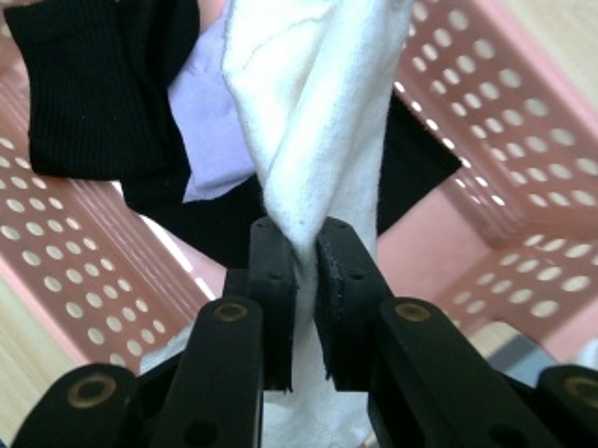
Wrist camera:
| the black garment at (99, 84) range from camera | 19.6 centimeters |
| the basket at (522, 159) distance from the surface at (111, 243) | 21.9 centimeters |
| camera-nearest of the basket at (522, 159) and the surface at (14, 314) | the basket at (522, 159) |
